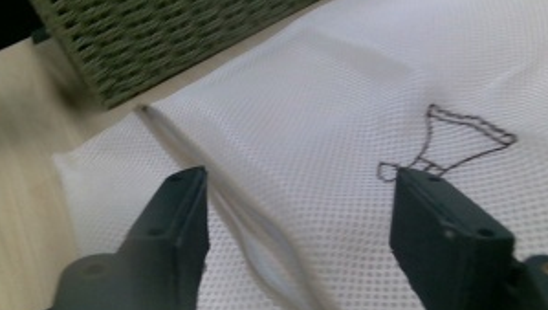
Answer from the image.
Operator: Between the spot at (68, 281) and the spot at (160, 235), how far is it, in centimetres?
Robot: 1.6 centimetres.
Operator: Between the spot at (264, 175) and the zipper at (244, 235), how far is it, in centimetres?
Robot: 3.8 centimetres.
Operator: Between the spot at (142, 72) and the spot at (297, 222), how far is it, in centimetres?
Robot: 21.5 centimetres.
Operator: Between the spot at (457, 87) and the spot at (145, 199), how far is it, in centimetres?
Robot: 21.6 centimetres.
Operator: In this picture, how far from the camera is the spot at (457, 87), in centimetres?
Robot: 26.8 centimetres.
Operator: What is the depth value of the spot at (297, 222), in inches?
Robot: 8.1 inches.
